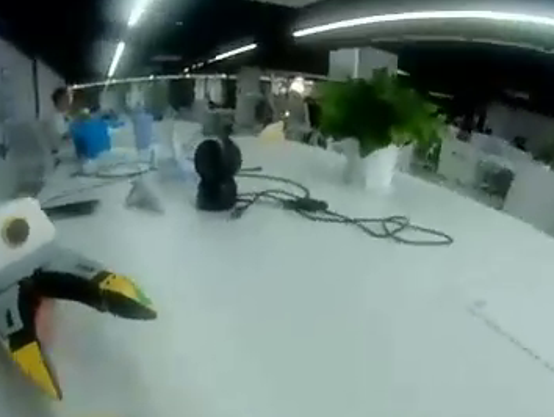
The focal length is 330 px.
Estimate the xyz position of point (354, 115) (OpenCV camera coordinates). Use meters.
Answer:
(0.190, -0.235, 0.787)

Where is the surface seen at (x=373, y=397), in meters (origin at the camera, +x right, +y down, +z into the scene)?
(0.081, 0.149, 0.229)

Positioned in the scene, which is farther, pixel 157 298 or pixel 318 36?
pixel 318 36

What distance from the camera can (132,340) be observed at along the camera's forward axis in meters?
0.275

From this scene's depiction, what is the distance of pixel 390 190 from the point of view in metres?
0.890

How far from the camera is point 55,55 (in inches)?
161.42

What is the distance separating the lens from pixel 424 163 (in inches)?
163.47

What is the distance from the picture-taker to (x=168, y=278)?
1.284 ft

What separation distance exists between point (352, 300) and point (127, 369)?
25.5 cm

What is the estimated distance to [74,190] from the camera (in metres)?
0.789

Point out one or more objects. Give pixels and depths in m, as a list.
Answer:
- table (396, 337): 0.303 m
- potted plant (374, 118): 0.761 m

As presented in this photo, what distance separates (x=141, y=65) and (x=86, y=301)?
612.7cm

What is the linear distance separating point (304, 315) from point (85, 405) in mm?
232

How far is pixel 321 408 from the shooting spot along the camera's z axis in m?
0.217

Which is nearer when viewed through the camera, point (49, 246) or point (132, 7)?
point (49, 246)

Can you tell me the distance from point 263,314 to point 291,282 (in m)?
0.076

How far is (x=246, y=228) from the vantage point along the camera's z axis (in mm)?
562
